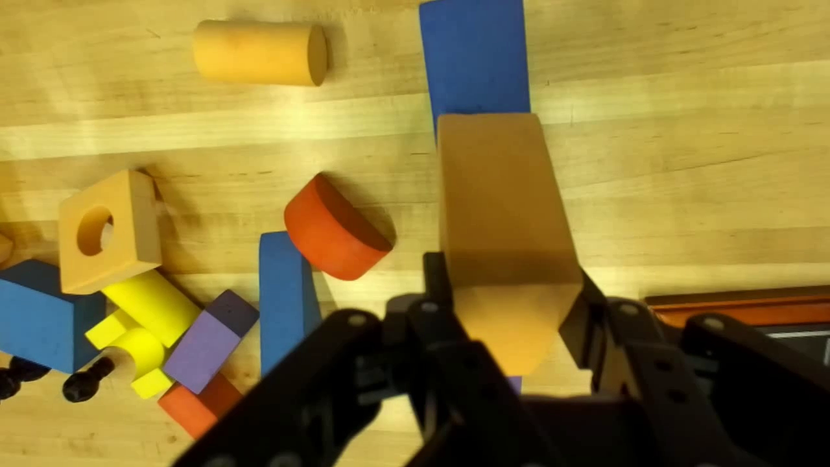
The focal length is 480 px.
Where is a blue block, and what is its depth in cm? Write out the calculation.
Position in the image: (289, 307)
Opposite edges: (260, 304), (317, 302)
Size in the image = sqrt((317 - 260)**2 + (304 - 302)**2) = 57 px
Actual size ~ 4.3 cm
Depth = focal length * actual size / size in the image = 480 * 4.3 / 57 = 36.2 cm
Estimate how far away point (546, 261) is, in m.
0.142
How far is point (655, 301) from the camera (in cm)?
34.2
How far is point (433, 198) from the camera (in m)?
0.346
